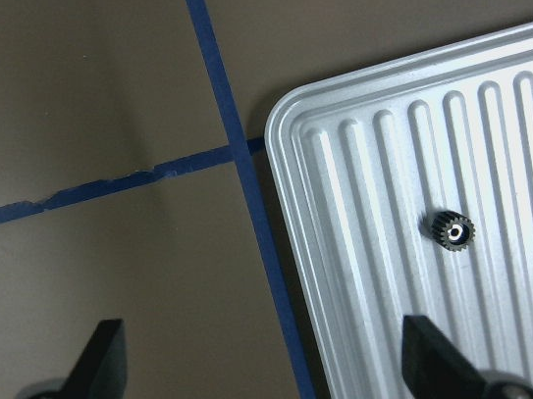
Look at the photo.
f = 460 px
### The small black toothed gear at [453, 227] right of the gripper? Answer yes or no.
Yes

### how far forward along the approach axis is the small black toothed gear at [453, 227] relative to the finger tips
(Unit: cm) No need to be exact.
11

